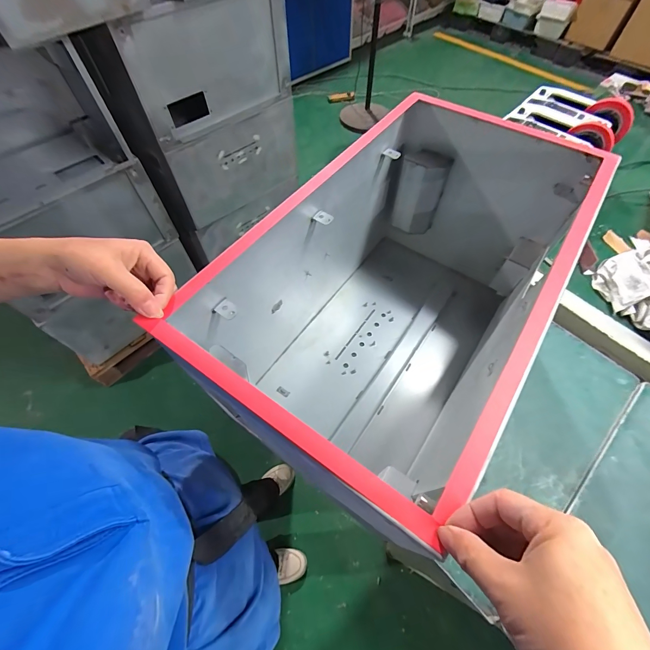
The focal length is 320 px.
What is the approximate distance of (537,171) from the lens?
19.49 inches

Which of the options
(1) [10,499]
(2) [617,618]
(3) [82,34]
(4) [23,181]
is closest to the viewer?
(2) [617,618]

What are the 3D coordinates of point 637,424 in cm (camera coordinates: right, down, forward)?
(54.2, 17.3, 56.0)

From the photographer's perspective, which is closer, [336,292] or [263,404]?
[263,404]

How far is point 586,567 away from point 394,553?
3.549 feet

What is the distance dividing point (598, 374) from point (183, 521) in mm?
719

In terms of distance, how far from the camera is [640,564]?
44.9cm

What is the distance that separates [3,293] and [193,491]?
282 millimetres

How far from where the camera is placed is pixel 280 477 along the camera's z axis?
112.8 cm

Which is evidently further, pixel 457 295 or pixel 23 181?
pixel 23 181

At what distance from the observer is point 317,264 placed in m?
0.557

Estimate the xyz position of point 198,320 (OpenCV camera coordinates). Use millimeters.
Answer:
(-149, -5, 380)

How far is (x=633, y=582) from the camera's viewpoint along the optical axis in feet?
1.429

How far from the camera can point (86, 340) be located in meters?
1.154

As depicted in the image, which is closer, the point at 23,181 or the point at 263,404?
the point at 263,404

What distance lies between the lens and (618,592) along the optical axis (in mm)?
135

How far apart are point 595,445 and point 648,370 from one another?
0.667ft

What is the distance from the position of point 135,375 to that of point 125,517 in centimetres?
132.8

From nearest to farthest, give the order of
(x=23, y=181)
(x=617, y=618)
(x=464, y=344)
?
(x=617, y=618), (x=464, y=344), (x=23, y=181)

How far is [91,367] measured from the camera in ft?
4.119

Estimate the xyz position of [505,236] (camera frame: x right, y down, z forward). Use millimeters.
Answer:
(332, -163, 592)

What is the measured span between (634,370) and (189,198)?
50.49 inches

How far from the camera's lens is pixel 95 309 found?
1147 millimetres
